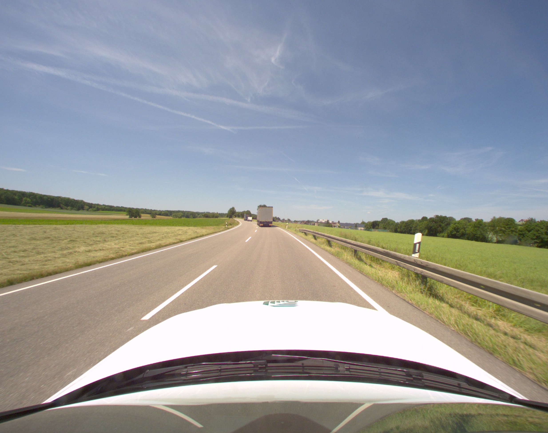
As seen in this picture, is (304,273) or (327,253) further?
(327,253)

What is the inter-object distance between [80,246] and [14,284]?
50.5ft

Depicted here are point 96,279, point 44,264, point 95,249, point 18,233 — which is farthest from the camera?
point 18,233

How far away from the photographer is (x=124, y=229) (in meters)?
38.2

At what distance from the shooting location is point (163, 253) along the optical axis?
1029 centimetres

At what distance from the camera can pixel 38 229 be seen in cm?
3215

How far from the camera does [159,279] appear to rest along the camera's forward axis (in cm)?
572

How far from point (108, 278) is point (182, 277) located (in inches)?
79.4

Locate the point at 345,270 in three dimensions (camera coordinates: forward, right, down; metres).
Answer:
(6.30, 2.11, 1.57)

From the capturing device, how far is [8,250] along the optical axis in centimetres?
1555

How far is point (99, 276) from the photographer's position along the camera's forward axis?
20.3 feet

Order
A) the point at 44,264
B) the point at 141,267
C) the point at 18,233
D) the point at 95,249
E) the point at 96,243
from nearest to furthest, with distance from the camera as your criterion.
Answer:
the point at 141,267, the point at 44,264, the point at 95,249, the point at 96,243, the point at 18,233

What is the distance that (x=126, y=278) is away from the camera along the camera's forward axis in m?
5.91

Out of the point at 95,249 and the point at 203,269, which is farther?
the point at 95,249

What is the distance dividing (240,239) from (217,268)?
31.7 ft

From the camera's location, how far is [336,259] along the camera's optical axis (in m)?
7.96

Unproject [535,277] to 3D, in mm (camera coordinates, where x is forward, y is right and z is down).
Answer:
(9187, 11446, 2660)

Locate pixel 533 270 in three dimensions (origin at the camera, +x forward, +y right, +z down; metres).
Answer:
(10.92, 13.53, 2.78)

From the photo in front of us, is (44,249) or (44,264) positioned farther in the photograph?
(44,249)

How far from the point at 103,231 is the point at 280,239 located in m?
29.5

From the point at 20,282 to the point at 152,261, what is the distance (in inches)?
129

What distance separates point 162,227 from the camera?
140ft

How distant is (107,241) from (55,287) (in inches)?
766
